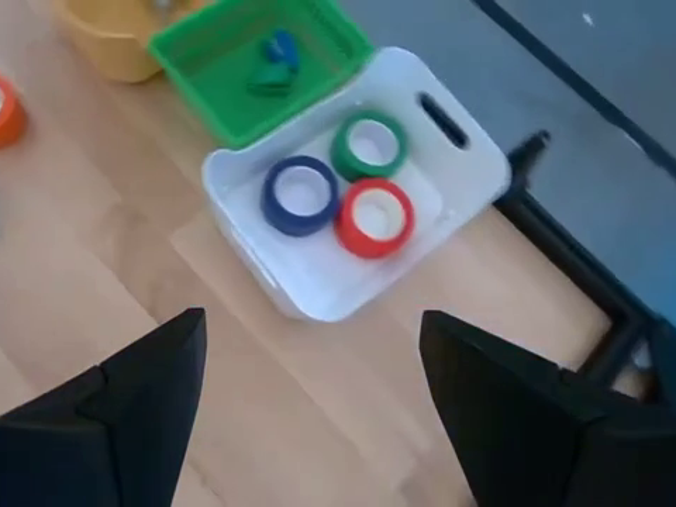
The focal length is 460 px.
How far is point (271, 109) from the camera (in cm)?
40.4
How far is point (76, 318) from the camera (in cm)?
33.9
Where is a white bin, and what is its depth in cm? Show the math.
Position in the image: (320, 282)
Edge pixels: (303, 113), (414, 264)
Size in pixels = √((414 − 303)² + (264 − 113)²) = 187 px
Physical size ≈ 15.0 cm
Distance from the camera = focal length × physical size ÷ size in pixels = 460 × 15.0 ÷ 187 = 36.9 cm
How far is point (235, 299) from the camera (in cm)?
36.0
